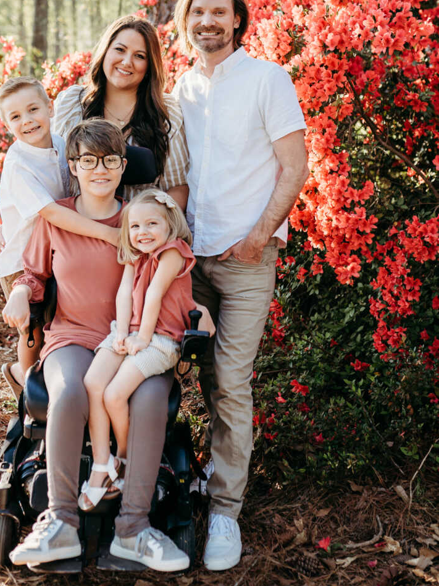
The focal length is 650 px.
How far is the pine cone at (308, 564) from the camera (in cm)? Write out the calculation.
Edges: (308, 553), (308, 576)
True size ≈ 8.9 cm
Apparent size = 576 − 553 = 23 px
Depth = focal length × true size / apparent size = 650 × 8.9 / 23 = 251.5 cm
